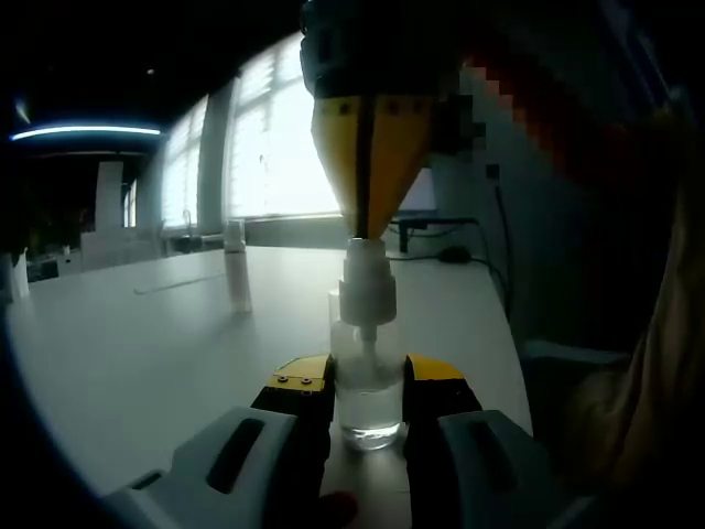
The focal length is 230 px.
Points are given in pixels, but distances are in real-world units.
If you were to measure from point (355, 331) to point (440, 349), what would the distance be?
0.533ft

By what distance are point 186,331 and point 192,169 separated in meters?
3.298

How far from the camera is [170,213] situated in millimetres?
2883

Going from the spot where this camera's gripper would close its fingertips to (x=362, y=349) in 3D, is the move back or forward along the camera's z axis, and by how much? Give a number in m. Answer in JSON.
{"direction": "back", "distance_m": 0.035}

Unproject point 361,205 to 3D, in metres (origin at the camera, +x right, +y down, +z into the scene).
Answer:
(0.001, -0.019, 0.087)

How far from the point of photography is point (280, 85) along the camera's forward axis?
1666 millimetres

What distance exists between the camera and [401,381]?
9.3 centimetres

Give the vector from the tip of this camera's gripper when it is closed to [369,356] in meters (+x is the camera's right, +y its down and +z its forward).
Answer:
(0.007, -0.009, -0.035)

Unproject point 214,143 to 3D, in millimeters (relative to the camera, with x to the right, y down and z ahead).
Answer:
(-1711, -1303, 2117)

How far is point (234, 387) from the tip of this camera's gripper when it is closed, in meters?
0.116

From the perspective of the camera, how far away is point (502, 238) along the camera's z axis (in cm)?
110.0

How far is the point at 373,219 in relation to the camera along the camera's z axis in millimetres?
89

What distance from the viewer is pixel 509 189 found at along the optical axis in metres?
1.021

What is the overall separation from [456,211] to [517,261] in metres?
0.456

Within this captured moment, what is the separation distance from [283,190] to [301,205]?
0.735 ft

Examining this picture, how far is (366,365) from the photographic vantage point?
0.090 meters

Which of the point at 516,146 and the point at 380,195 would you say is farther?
the point at 516,146

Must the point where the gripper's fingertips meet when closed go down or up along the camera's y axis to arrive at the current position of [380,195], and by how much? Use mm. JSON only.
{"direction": "up", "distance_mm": 73}

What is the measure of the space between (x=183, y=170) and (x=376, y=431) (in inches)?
154.28

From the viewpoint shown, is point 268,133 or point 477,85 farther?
point 268,133

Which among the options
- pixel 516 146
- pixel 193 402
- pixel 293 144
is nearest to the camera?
pixel 193 402

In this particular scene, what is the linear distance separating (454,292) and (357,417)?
33.7 cm

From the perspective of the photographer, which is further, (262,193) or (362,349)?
(262,193)

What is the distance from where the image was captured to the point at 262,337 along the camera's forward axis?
238 mm

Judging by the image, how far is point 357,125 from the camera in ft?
0.271

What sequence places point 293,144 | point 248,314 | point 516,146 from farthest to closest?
1. point 293,144
2. point 516,146
3. point 248,314

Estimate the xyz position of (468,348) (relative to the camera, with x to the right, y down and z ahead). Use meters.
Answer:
(0.111, 0.096, 0.206)
